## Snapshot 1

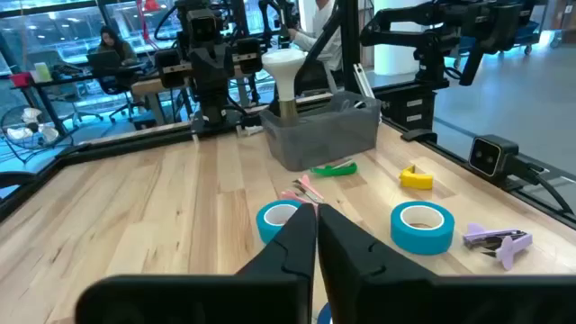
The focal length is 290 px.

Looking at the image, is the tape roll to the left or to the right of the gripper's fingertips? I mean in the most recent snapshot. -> Right
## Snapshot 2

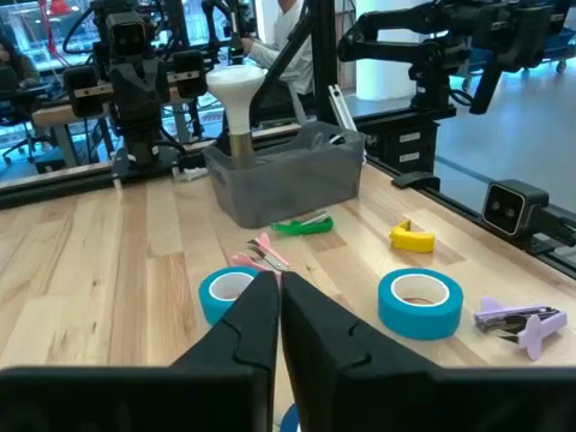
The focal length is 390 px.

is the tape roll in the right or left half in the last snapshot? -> Right
